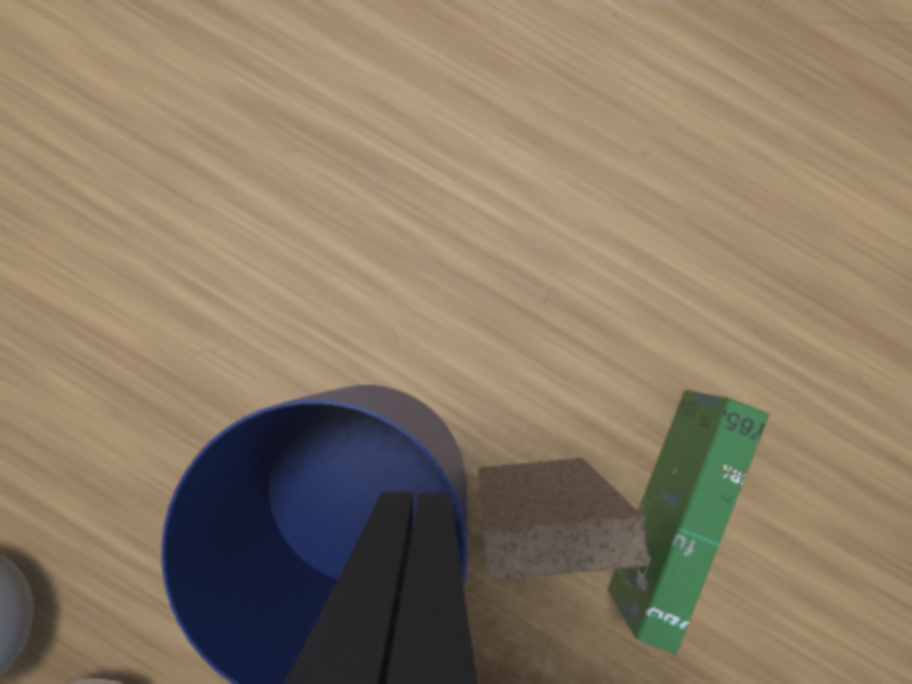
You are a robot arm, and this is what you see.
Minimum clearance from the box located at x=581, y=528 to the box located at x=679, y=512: 23 mm
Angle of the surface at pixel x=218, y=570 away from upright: 0°
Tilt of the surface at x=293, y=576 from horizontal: 89°
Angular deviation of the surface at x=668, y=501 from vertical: 0°
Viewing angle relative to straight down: 1°
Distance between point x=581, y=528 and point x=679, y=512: 73 mm
